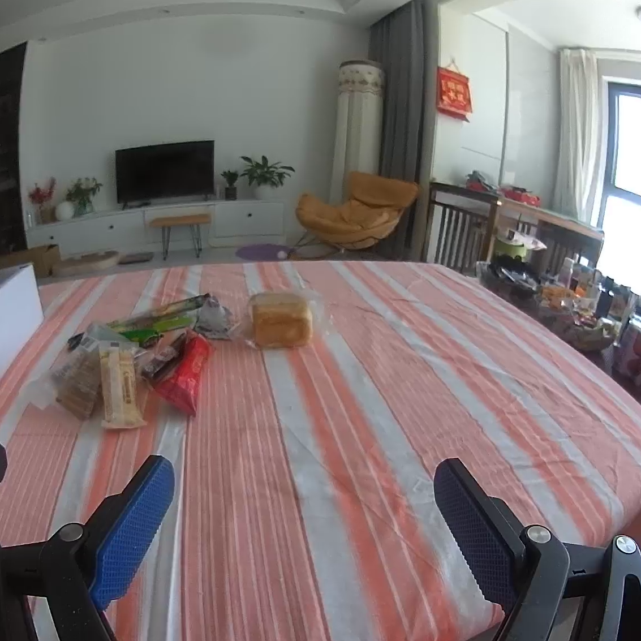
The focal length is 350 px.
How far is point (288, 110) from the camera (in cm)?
242.9
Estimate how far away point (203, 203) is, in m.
2.571
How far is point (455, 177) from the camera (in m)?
2.237
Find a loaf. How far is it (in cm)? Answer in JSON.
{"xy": [281, 317], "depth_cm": 40.1}
